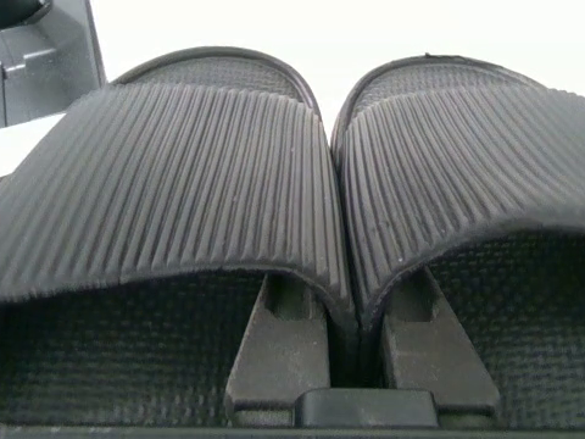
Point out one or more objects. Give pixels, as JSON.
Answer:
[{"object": "black slippers", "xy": [338, 159]}]

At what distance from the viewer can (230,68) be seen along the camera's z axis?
0.429 feet

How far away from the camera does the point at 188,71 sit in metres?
0.129

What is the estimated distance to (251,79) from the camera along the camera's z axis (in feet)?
0.418

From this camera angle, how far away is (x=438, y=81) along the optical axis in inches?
5.15

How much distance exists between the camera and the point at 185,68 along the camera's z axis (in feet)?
0.425

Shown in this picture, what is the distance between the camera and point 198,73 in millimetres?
128
